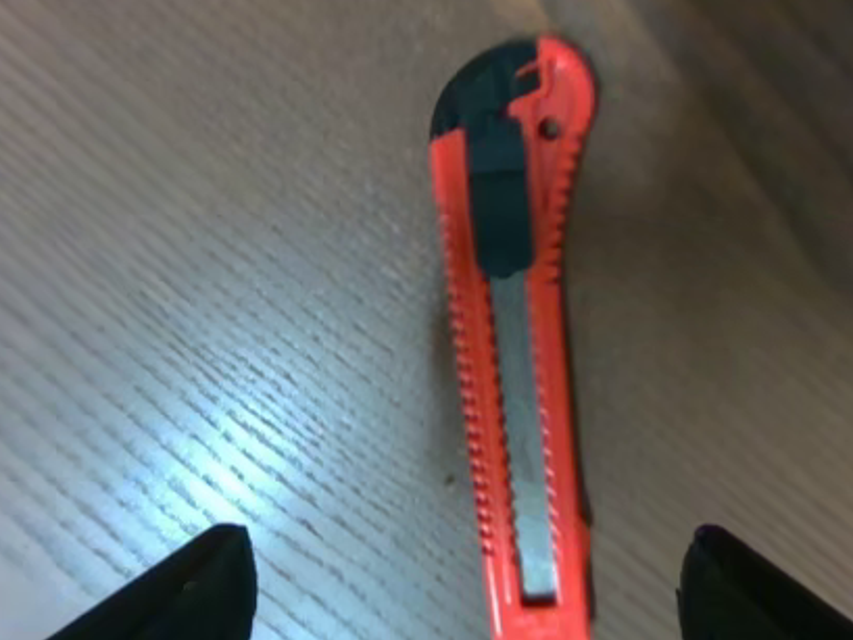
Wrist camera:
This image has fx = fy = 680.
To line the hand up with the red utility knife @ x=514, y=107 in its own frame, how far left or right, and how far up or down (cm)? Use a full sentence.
The in-plane displacement from the gripper axis to the red utility knife @ x=514, y=107 amounts to 1.2 cm right and 5.0 cm up.

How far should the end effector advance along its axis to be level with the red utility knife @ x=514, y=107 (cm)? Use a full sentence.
The approach depth from the fingertips to the red utility knife @ x=514, y=107 is about 8.3 cm.

